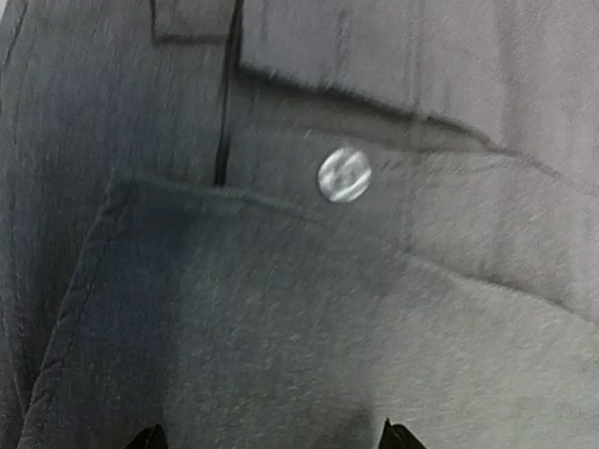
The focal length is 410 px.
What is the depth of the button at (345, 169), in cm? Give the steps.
True size: about 1.5 cm
Opposite edges: (345, 147), (345, 202)
Size in the image = 202 - 147 = 55 px
Depth = focal length * true size / size in the image = 410 * 1.5 / 55 = 11.2 cm
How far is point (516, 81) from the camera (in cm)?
11.7
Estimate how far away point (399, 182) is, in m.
0.111
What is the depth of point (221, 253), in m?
0.105
